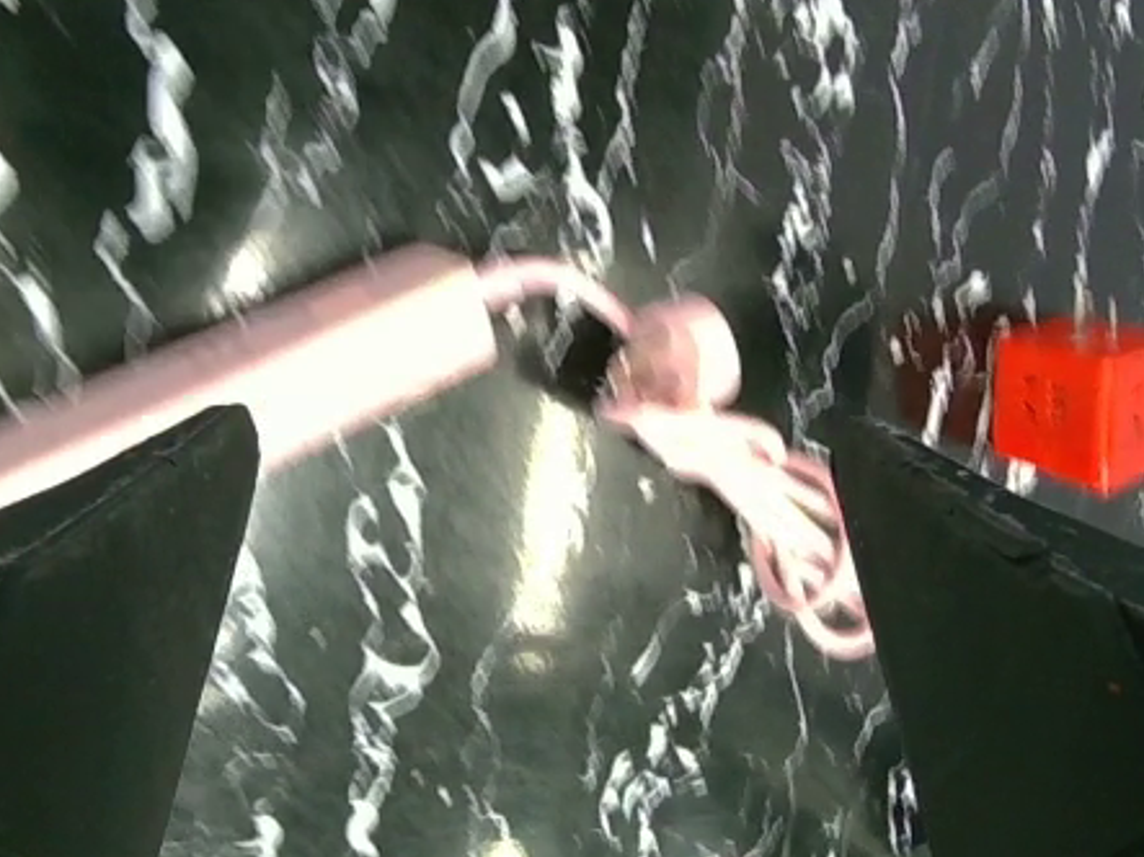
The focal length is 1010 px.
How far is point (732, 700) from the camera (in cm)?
42.7
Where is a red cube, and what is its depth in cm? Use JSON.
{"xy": [1085, 393], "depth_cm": 43.4}
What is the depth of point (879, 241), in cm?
42.7
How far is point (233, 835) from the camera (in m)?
0.326
